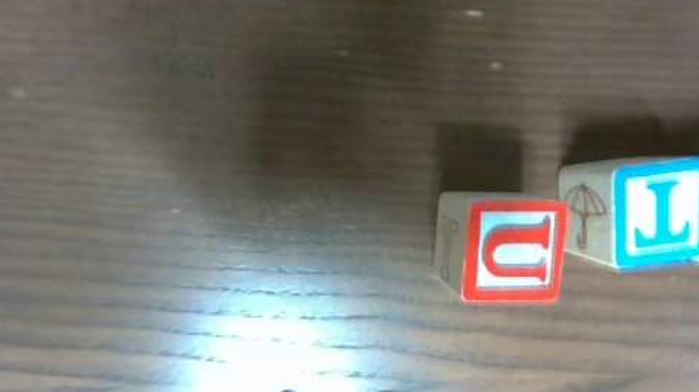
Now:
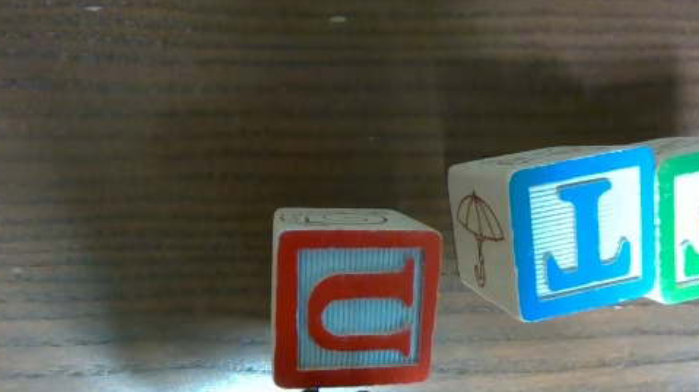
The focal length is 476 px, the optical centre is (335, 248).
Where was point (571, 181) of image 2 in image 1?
[654, 176]
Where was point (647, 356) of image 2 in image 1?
[693, 317]
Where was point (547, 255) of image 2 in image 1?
[635, 225]
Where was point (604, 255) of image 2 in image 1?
[673, 229]
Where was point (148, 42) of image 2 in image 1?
[374, 75]
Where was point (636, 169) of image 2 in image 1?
[698, 172]
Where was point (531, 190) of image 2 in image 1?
[628, 180]
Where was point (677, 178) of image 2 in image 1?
out of view
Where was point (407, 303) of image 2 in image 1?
[545, 247]
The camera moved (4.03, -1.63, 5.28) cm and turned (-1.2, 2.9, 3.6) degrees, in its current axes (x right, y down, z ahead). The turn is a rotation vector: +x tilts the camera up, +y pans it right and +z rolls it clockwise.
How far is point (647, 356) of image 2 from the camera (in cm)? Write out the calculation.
Same point in image 1: (693, 317)
Lens distortion: small
Without the rotation = (693, 317) rotated by (1.2, -2.9, -3.6) degrees = (659, 284)
Parallax in y = 284 - 356 = -72 px
Pixels from centre = 284 - 248 = 36 px
Depth = (focal length * move down - pixels from centre * move ahead) / parallax = (476 * (-1.63) - 36 * 5.28) / (-72) = (-775.88 - 190.08) / (-72) = -965.96 / (-72) = 13.4 cm
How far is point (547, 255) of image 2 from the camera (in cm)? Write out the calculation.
Same point in image 1: (635, 225)
Lens distortion: small
Without the rotation = (635, 225) rotated by (1.2, -2.9, -3.6) degrees = (601, 198)
Parallax in y = 198 - 255 = -57 px
Pixels from centre = 198 - 248 = -50 px
Depth = (focal length * move down - pixels from centre * move ahead) / parallax = (476 * (-1.63) - (-50) * 5.28) / (-57) = (-775.88 - (-264)) / (-57) = -511.88 / (-57) = 9.0 cm
